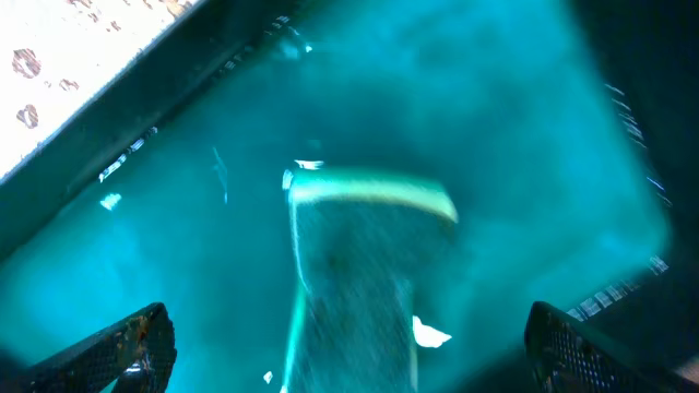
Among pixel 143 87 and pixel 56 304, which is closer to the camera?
pixel 143 87

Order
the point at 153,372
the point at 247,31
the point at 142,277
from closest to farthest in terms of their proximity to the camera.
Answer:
the point at 153,372, the point at 247,31, the point at 142,277

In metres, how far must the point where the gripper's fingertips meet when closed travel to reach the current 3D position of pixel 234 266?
0.066

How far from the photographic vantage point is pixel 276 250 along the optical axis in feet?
0.466

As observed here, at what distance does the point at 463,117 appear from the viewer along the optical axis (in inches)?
5.17

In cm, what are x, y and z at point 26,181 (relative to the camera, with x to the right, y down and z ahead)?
(-8.7, -0.4, 9.4)

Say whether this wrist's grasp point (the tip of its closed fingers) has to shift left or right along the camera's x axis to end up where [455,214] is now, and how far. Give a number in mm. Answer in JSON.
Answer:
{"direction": "right", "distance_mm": 43}

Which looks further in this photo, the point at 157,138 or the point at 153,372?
the point at 157,138

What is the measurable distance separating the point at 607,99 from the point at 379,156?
0.290ft

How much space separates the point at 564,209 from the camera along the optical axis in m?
0.145

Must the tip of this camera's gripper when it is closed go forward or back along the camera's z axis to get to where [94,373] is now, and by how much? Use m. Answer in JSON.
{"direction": "back", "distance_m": 0.027}

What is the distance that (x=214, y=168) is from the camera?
0.130m

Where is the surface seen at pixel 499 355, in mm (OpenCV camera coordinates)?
(69, 74, 165)

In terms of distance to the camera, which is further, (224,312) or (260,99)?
(224,312)

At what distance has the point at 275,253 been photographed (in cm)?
14.2

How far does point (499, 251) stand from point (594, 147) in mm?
55

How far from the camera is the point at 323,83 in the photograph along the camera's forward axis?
0.124 m

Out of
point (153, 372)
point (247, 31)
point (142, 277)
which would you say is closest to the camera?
point (153, 372)

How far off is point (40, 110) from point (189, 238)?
6.6 cm

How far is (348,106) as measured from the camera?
5.01 inches

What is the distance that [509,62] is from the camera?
0.126 metres

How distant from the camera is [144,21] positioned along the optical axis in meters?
0.115

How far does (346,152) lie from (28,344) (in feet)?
0.504

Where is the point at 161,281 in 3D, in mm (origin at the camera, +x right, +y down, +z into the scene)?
(-77, 34, 142)

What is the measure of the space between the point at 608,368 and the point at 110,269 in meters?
0.161

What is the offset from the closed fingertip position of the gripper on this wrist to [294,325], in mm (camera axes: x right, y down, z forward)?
(-24, 22, 58)
